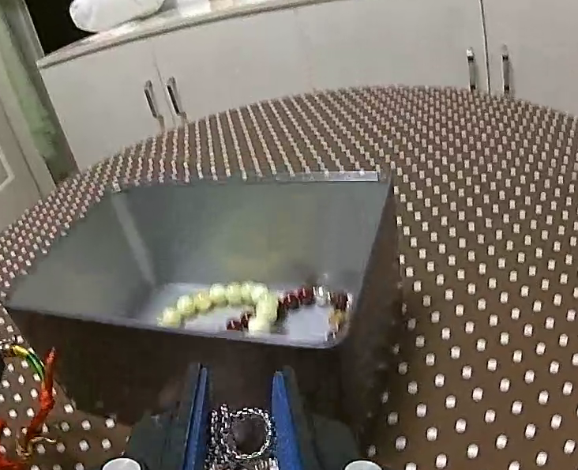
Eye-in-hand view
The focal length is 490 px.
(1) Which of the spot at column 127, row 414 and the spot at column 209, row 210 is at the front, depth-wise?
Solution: The spot at column 127, row 414.
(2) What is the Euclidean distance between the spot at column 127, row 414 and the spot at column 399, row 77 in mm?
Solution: 899 mm.
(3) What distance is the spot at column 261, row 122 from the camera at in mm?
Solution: 464 mm.
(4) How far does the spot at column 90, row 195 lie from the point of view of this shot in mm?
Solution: 411 mm.
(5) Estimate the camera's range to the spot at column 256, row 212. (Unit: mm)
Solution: 220 mm.
